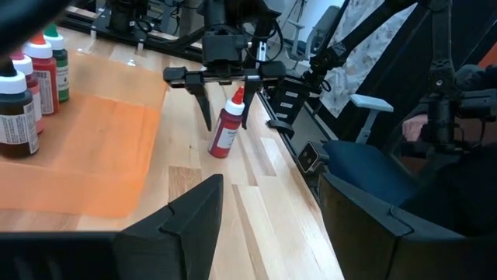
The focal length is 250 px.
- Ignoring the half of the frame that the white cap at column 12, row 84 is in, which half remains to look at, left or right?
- right
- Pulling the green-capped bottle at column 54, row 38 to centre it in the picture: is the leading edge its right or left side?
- right
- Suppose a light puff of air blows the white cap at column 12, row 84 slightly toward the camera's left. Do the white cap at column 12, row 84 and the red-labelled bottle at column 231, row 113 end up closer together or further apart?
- further apart
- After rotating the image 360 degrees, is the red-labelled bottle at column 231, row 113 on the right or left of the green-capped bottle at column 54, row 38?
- right
